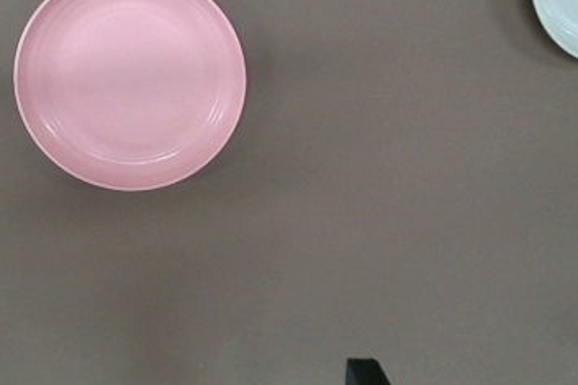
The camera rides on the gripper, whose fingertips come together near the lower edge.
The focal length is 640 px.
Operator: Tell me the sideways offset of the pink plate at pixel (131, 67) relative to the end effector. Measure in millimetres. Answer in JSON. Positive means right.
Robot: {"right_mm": -51}
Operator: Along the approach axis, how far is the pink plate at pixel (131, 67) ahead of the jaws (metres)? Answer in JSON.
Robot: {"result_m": 0.408}
